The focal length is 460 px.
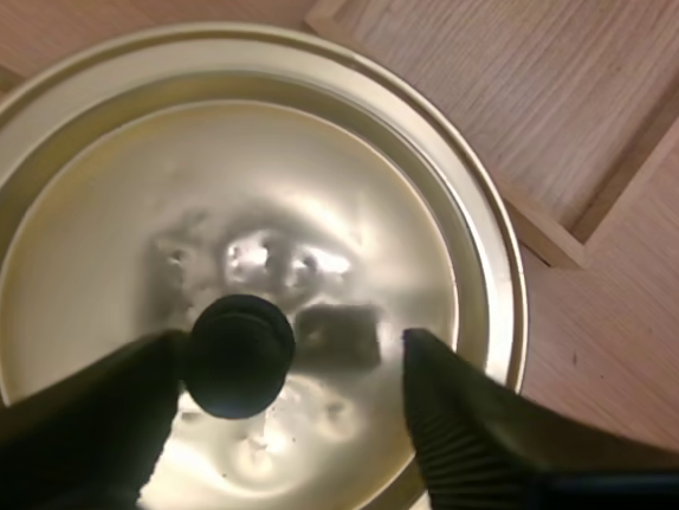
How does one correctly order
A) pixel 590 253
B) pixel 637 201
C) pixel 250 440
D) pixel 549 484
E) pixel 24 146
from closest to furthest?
pixel 549 484
pixel 24 146
pixel 250 440
pixel 590 253
pixel 637 201

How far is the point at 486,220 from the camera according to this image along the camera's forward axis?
13.8 cm

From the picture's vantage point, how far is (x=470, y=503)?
0.268 ft

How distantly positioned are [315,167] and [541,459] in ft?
0.326

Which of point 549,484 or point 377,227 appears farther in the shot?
point 377,227

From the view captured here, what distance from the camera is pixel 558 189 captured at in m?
0.216

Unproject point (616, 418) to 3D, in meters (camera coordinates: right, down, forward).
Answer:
(0.144, 0.085, 0.238)

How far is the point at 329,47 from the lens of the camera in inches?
4.89

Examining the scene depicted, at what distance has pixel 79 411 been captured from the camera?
0.083 metres

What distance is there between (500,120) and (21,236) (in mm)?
190

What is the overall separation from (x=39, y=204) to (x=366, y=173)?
93 mm

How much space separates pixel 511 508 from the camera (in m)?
0.066

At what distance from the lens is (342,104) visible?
5.17 inches

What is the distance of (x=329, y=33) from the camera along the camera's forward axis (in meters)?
0.176

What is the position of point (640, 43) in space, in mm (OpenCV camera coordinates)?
(147, -103, 219)

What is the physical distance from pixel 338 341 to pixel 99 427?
7.1 centimetres

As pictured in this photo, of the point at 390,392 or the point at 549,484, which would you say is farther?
the point at 390,392

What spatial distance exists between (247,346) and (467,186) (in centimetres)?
7.8

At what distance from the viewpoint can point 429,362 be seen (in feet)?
0.347

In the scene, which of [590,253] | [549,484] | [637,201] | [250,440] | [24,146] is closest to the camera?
[549,484]

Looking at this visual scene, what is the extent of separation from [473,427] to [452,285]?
0.235 ft

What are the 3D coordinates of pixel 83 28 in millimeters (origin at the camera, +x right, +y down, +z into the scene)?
(-103, -91, 182)

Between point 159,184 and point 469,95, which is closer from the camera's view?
point 159,184
